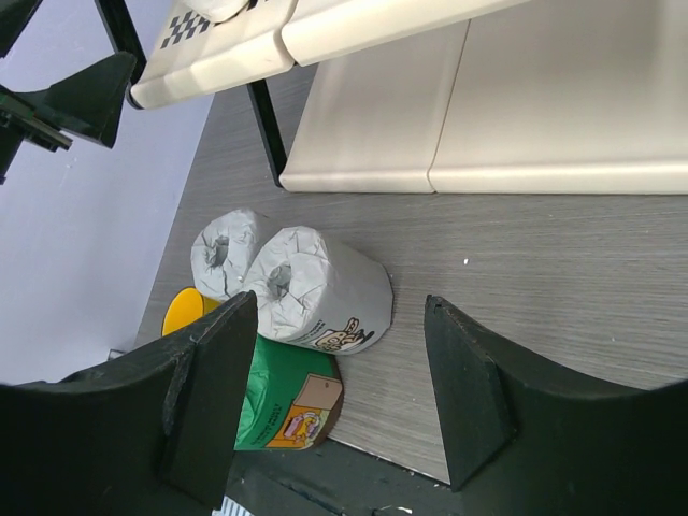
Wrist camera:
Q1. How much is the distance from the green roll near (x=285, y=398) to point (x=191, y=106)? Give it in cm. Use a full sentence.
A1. The green roll near (x=285, y=398) and point (x=191, y=106) sit about 71.4 centimeters from each other.

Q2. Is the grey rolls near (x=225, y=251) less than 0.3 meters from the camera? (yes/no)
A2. no

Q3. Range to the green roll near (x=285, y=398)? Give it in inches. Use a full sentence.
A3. The z-distance from the camera to the green roll near (x=285, y=398) is 14.2 inches.

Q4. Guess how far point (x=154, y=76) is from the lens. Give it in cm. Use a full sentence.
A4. Seen from the camera, point (x=154, y=76) lies at a depth of 39.1 centimeters.

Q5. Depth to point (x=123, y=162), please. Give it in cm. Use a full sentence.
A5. Point (x=123, y=162) has a depth from the camera of 76.6 centimeters.

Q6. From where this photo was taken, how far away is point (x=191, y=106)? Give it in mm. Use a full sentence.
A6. From the viewpoint of this photo, point (x=191, y=106) is 864 millimeters away.

